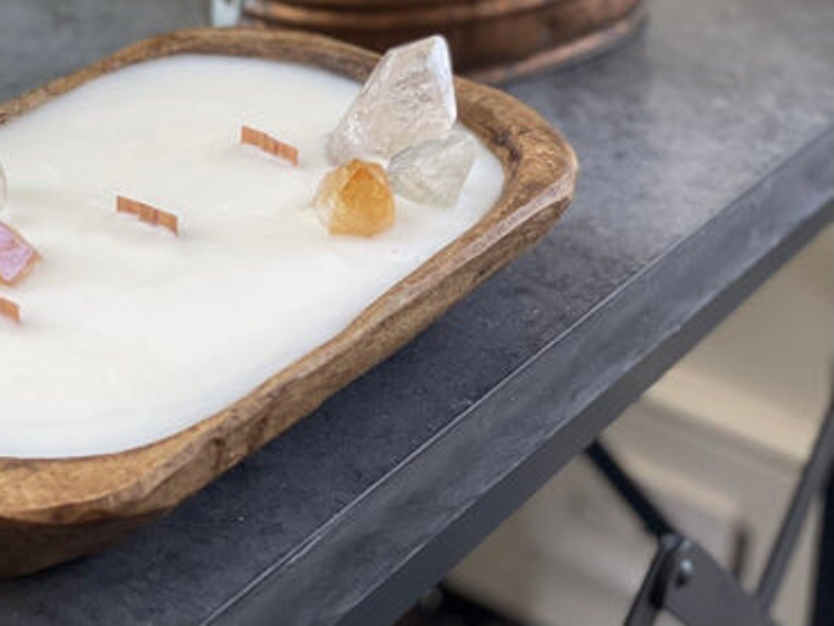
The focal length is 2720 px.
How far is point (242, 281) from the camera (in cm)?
75.7
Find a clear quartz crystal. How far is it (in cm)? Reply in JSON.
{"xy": [398, 102], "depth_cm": 81.7}
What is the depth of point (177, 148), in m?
0.833
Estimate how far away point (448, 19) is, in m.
0.981
